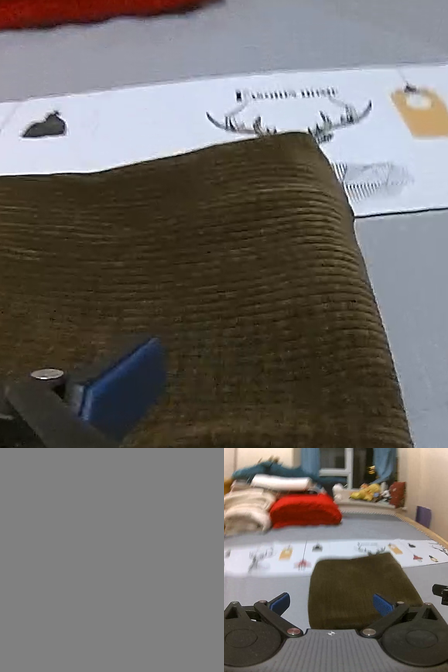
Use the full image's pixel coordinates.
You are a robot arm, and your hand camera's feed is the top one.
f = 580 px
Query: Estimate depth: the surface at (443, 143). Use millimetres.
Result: Along the camera's viewing axis, the surface at (443, 143) is 565 mm out.
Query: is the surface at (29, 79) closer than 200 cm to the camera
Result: yes
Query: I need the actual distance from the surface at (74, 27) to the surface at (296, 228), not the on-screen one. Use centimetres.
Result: The surface at (296, 228) lies at a distance from the surface at (74, 27) of about 78.1 cm.
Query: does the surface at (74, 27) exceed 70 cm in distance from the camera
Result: yes
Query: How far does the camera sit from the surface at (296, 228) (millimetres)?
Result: From the viewpoint of this photo, the surface at (296, 228) is 360 mm away.
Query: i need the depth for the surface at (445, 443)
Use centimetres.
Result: In this image, the depth of the surface at (445, 443) is roughly 30.4 cm.
